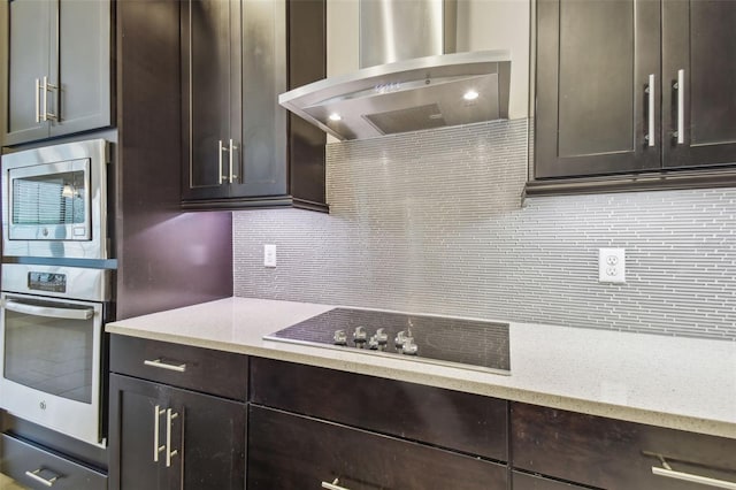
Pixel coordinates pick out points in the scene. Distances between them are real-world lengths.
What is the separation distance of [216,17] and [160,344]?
4.39 ft

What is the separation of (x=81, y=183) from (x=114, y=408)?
867 millimetres

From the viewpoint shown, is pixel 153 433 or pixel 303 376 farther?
pixel 153 433

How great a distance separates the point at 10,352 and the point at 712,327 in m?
2.76

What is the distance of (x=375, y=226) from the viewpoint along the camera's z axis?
1584 millimetres

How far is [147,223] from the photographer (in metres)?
1.42

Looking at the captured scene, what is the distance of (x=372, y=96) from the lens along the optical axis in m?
1.08

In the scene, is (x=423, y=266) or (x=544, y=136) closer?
(x=544, y=136)

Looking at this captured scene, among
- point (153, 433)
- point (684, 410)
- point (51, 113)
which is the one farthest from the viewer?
point (51, 113)

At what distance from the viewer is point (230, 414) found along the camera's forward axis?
1084 millimetres

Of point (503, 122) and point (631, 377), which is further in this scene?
point (503, 122)

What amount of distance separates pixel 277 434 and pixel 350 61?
1534mm

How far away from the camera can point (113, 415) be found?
4.22 ft

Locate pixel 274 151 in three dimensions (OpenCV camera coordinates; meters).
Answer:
(-0.38, -0.38, 1.39)

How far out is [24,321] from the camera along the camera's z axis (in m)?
1.52

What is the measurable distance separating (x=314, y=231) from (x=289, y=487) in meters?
1.03

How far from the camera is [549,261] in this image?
1.31 m

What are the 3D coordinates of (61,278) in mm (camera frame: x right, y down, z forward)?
(-1244, 138, 1407)

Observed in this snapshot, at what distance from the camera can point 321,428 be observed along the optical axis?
38.1 inches

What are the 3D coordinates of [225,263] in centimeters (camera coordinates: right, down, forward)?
(-75, 10, 183)

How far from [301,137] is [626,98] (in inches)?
43.7

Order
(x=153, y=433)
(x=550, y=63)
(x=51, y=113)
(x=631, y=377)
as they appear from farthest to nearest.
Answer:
(x=51, y=113) → (x=153, y=433) → (x=550, y=63) → (x=631, y=377)

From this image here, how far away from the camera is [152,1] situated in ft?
4.68
